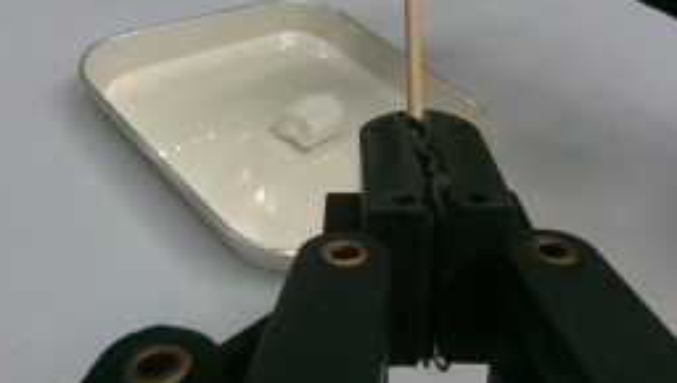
The estimated depth of point column 80, row 334 from the camera is 181 millimetres.
Point column 442, row 54 has a depth from the camera of 353 millimetres.
Between point column 440, row 331 and point column 183, row 14, the one lying at greater depth is point column 183, row 14.
